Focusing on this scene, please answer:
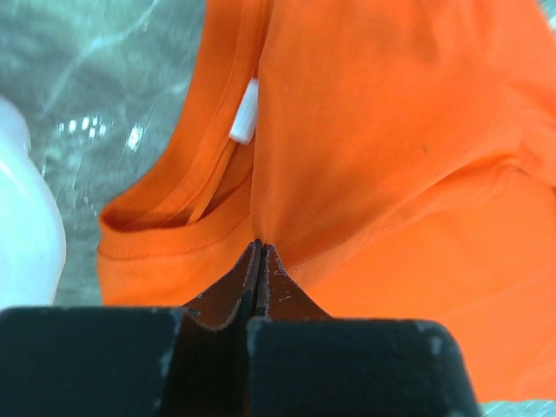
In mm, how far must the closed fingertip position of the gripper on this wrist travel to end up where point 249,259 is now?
30

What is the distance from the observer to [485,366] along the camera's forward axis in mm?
356

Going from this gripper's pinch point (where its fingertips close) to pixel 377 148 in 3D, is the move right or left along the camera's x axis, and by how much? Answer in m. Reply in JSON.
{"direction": "right", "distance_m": 0.058}

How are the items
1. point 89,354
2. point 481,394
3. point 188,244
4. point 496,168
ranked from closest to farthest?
point 89,354
point 188,244
point 496,168
point 481,394

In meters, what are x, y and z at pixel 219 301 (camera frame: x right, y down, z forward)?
(-0.014, 0.022, 0.084)

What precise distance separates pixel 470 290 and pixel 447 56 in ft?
0.675

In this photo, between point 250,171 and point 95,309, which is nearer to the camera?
point 95,309

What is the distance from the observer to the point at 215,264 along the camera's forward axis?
20.9 centimetres

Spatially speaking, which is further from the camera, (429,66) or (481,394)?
(481,394)

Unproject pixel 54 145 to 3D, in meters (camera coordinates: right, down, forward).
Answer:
(-0.106, -0.031, 0.160)

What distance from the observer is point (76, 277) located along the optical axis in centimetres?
19.8

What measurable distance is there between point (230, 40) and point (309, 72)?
0.128 ft

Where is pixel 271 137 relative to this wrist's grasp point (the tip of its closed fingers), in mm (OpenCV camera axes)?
(3, -51, 8)

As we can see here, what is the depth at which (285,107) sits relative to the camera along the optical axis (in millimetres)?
155

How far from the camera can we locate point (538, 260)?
291 mm

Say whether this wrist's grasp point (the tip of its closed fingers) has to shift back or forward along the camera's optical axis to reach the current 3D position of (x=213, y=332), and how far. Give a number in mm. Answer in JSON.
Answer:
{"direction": "back", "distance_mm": 107}

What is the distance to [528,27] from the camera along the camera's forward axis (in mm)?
178

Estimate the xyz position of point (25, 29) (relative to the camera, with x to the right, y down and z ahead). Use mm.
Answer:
(-102, -74, 137)

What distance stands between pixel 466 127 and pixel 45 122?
0.210 m

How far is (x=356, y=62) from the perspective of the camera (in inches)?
6.18

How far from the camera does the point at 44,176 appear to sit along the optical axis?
16.6cm

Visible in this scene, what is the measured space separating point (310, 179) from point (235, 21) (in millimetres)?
79

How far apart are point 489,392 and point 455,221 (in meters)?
0.274

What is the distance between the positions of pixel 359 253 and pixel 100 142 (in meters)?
0.168

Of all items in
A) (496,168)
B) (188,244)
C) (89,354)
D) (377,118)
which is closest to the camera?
(89,354)

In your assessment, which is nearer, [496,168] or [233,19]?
[233,19]

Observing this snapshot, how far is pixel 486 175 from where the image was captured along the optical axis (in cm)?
21.4
